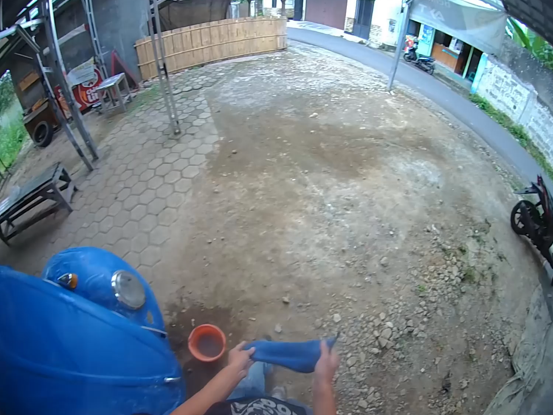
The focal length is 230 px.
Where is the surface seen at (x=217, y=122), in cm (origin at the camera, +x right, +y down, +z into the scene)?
(-78.2, -113.6, 279.4)

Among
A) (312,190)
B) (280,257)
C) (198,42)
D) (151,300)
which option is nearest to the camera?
(151,300)

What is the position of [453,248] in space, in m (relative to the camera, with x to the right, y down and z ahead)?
(1.742, 0.384, 1.696)

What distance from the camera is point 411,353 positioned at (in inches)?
45.91

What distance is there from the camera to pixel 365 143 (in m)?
2.66

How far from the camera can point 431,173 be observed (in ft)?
7.78

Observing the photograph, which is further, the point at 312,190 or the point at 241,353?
the point at 312,190

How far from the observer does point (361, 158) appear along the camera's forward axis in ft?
7.98

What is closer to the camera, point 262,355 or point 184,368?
point 262,355

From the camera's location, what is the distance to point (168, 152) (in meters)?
2.40

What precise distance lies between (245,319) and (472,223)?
2.53 m

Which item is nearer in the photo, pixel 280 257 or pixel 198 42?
pixel 280 257

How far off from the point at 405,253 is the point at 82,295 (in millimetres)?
2286

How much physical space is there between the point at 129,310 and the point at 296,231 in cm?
136.0

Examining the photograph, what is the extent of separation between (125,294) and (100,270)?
0.21 metres

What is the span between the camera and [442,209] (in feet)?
6.64

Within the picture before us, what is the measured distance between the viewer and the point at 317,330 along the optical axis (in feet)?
4.50

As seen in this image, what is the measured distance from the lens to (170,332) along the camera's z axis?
132.8cm

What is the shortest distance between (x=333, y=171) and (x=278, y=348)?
6.531ft

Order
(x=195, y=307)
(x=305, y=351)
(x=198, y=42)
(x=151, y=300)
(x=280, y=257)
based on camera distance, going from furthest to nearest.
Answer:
1. (x=198, y=42)
2. (x=280, y=257)
3. (x=195, y=307)
4. (x=151, y=300)
5. (x=305, y=351)

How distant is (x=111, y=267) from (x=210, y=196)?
47.90 inches

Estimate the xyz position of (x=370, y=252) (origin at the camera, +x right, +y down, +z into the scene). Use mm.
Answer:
(771, 362, 1714)

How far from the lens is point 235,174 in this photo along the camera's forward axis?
7.474 ft
